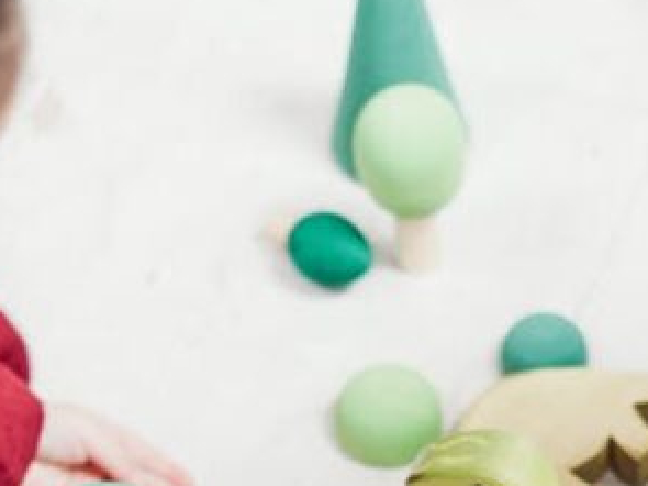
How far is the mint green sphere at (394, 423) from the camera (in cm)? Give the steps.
Edges: (331, 417), (444, 417)
Real size ~ 5.2 cm
Size in pixels = 444 - 331 = 113 px
Focal length ~ 2430 px
Depth = focal length * real size / size in pixels = 2430 * 5.2 / 113 = 111.8 cm
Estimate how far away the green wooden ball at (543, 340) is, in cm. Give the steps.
Edges: (496, 356), (588, 346)
Real size ~ 4.3 cm
Size in pixels = sqrt((588 - 496)**2 + (356 - 346)**2) = 93 px
Depth = focal length * real size / size in pixels = 2430 * 4.3 / 93 = 112.4 cm
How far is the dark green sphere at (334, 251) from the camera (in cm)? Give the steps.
Edges: (285, 252), (374, 252)
Real size ~ 4.3 cm
Size in pixels = 374 - 285 = 89 px
Depth = focal length * real size / size in pixels = 2430 * 4.3 / 89 = 117.4 cm
